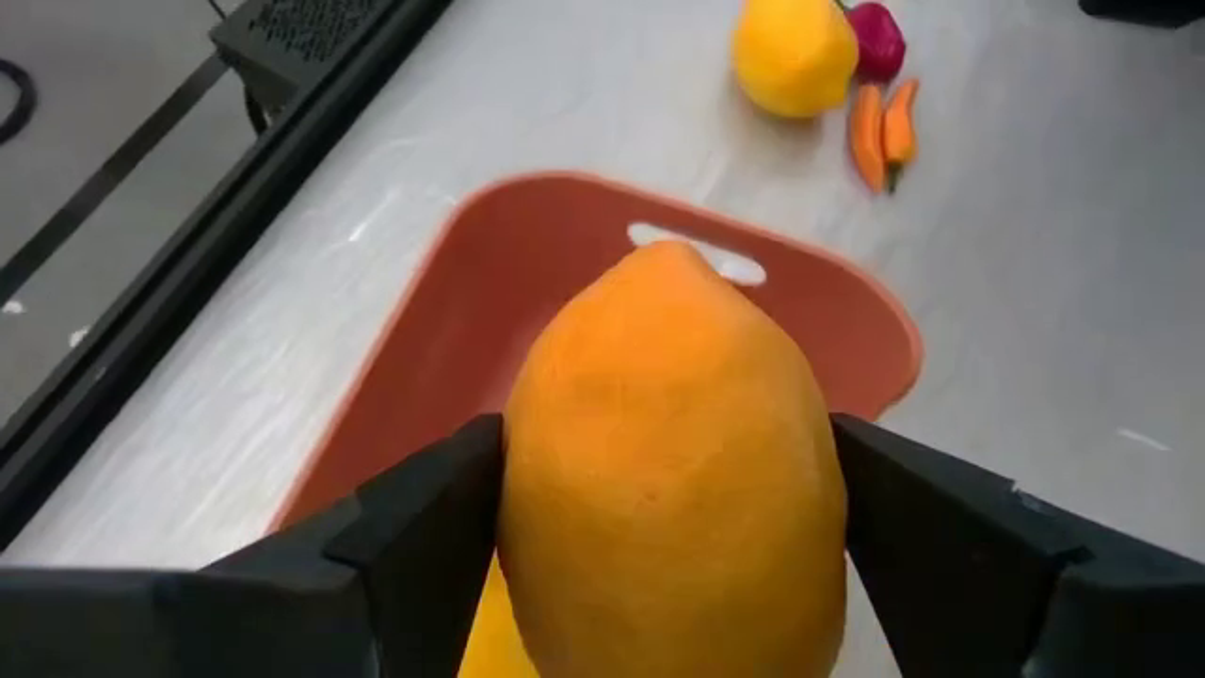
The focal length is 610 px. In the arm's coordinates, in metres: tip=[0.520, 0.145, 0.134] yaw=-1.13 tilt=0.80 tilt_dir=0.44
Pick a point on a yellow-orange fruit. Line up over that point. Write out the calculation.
Yellow-orange fruit: at (667, 473)
Spot straight below the gripper: (663, 452)
Error right in the picture ≈ -0.002 m
Error up in the picture ≈ -0.011 m
Picture right, in the arm's axes = (cos(yaw), sin(yaw)) = (cos(-1.13), sin(-1.13)) = (0.427, -0.904)
Picture up, in the arm's axes = (-sin(yaw), cos(yaw)) = (0.904, 0.427)
Move = error right × picture right + error up × picture up = -0.002 × (0.427, -0.904) + (-0.011) × (0.904, 0.427) = (-0.011, -0.003) m
New position = tip + move = (0.520, 0.145) + (-0.011, -0.003) = (0.509, 0.142) m
Distance to move = √((-0.011)² + (-0.003)²) = 0.011 m
Lined up before moving (within 0.02 m)? 0.011 < 0.02, so yes
